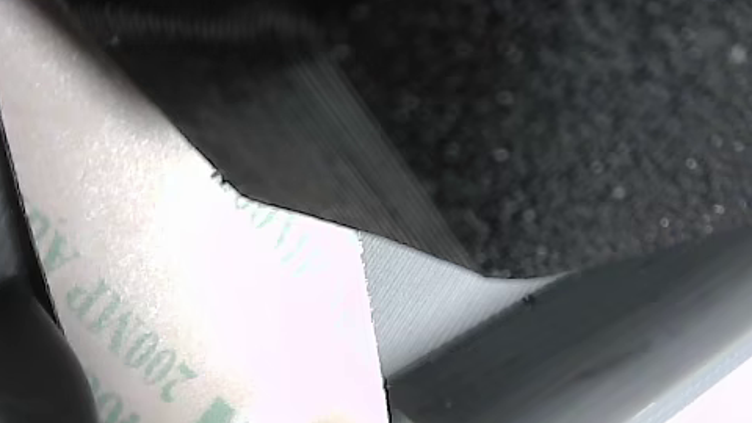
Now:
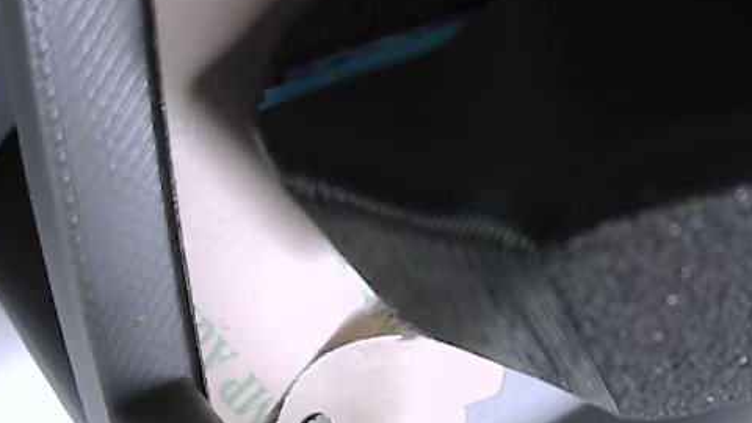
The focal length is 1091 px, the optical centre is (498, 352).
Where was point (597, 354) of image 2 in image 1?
[427, 181]
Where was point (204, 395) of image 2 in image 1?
[42, 301]
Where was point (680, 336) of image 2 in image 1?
[528, 153]
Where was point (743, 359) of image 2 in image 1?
[619, 191]
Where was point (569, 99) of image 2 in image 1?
out of view
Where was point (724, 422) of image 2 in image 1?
[653, 331]
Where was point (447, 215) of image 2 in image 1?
[229, 15]
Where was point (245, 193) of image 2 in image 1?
[63, 59]
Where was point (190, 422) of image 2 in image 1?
[15, 320]
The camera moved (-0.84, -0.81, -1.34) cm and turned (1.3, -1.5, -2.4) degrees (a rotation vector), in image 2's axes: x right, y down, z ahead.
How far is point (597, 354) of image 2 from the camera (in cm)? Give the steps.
In image 1: (427, 181)
Lens distortion: small
Without the rotation = (427, 181) rotated by (-1.3, 1.5, 2.4) degrees = (462, 204)
Shift in y = 204 − 354 = -150 px
Pixels from centre = 204 − 352 = -148 px
Depth = (focal length × move down − pixels from centre × move ahead) / shift = (1091 × (-0.81) − (-148) × (-1.34)) / (-150) = (-883.71 − 198.32) / (-150) = -1082.03 / (-150) = 7.2 cm
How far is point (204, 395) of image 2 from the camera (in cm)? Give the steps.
In image 1: (42, 301)
Lens distortion: too large to triangulate
Depth by eye ≈ 9.4 cm
